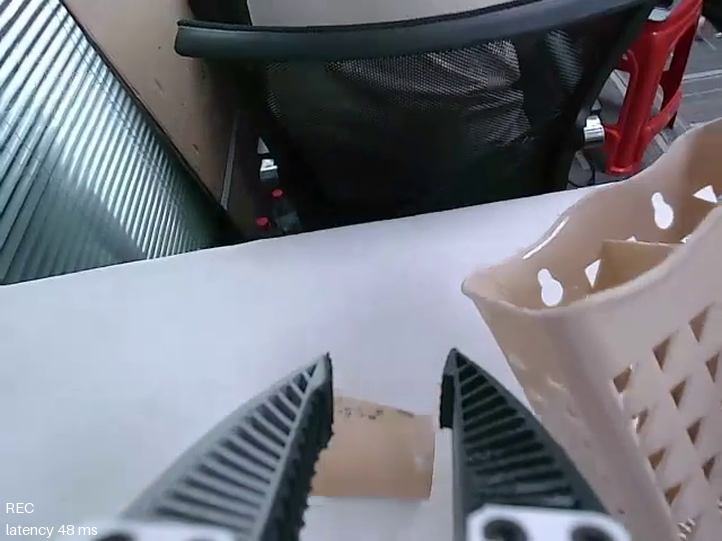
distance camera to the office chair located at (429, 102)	619 millimeters.
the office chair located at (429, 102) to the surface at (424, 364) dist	350 millimeters.
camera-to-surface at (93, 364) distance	466 millimeters.
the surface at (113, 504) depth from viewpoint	389 millimeters.
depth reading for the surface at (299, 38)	436 millimeters.
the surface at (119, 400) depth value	440 millimeters.
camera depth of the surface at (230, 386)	431 millimeters.
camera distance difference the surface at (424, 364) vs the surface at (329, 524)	57 millimeters.
